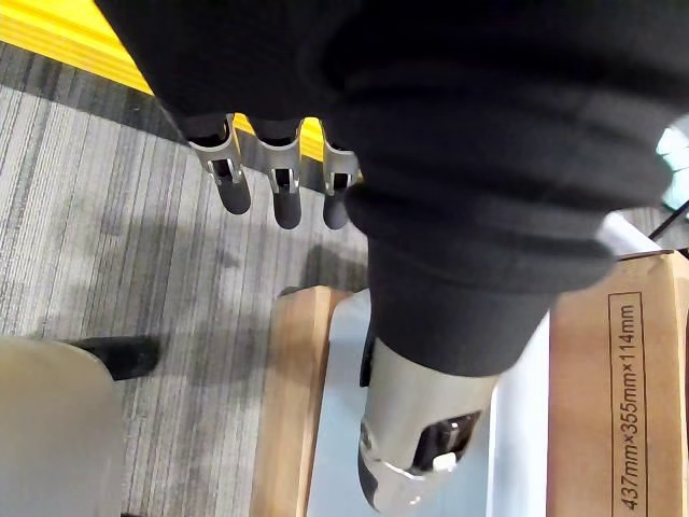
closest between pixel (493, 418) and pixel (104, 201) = pixel (493, 418)
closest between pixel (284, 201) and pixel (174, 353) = pixel (284, 201)
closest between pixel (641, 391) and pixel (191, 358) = pixel (641, 391)
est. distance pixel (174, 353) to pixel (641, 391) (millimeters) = 555
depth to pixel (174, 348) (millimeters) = 510
